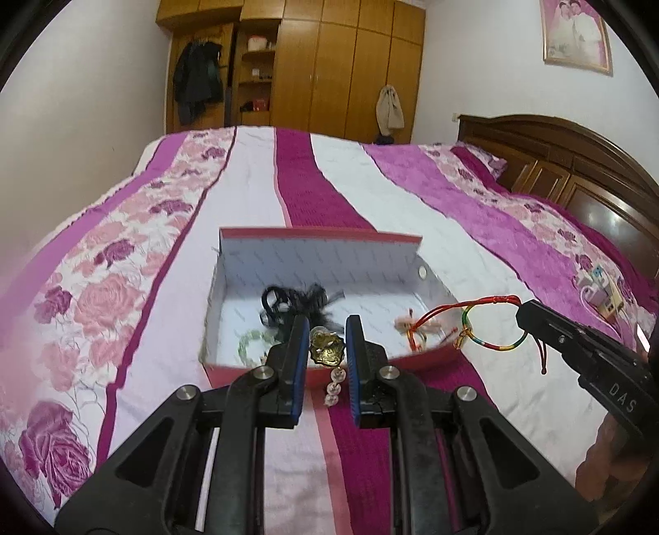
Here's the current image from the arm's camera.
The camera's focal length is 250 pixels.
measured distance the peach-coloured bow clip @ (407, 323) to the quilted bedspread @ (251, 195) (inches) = 20
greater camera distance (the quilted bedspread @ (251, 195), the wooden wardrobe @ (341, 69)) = wooden wardrobe
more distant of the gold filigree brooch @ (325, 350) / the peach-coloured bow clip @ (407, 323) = peach-coloured bow clip
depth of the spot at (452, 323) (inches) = 11
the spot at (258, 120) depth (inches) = 92
